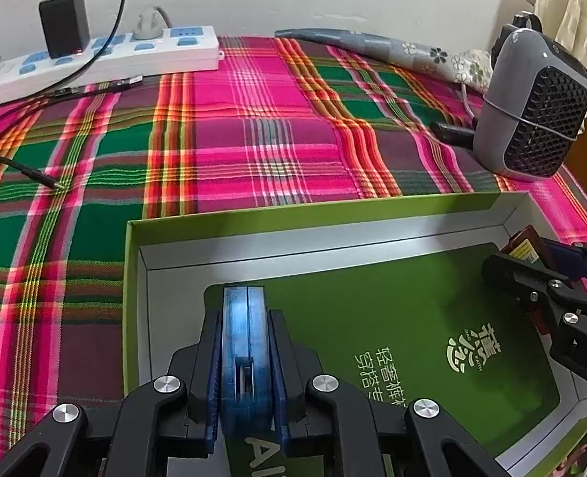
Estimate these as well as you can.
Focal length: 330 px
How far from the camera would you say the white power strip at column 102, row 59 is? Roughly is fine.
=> 23 centimetres.
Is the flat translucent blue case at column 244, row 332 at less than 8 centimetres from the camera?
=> Nope.
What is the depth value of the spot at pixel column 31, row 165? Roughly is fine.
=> 17 centimetres.
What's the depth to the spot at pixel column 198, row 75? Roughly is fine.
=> 27 centimetres.
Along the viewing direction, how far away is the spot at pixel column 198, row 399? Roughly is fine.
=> 7 centimetres.
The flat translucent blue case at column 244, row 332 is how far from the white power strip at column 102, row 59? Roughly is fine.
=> 28 centimetres.
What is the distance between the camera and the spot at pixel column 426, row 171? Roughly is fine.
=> 23 centimetres.
